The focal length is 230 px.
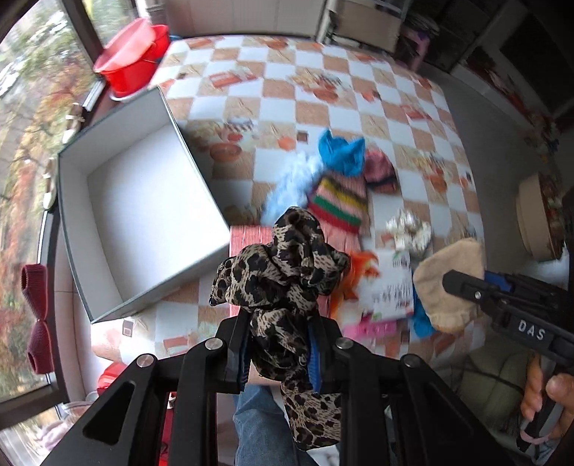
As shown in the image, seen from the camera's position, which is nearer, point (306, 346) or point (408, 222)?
point (306, 346)

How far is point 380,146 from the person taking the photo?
0.390 meters

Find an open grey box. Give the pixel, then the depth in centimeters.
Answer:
(146, 220), 29.9 centimeters

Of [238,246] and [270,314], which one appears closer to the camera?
[270,314]

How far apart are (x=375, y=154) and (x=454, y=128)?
0.388 metres

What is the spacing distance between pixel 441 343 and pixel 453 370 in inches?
3.41

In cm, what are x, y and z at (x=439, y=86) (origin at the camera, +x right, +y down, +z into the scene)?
(47.0, -45.3, 47.6)

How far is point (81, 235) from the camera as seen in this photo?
0.778 ft

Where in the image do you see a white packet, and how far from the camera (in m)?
[391, 287], 0.262 m

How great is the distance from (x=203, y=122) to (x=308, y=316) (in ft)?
1.248

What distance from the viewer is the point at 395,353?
0.297m

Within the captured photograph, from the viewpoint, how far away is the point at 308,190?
0.996ft

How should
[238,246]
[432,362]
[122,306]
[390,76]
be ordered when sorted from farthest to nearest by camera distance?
[390,76] → [432,362] → [122,306] → [238,246]

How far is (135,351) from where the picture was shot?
9.85 inches

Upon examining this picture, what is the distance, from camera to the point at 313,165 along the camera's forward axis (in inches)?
12.16

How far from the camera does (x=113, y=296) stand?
248mm

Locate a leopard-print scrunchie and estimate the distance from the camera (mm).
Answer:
(280, 272), 87 mm

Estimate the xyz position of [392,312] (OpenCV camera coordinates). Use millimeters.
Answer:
(135, 99, 256)

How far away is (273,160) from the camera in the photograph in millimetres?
351

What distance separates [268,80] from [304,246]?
0.439 meters
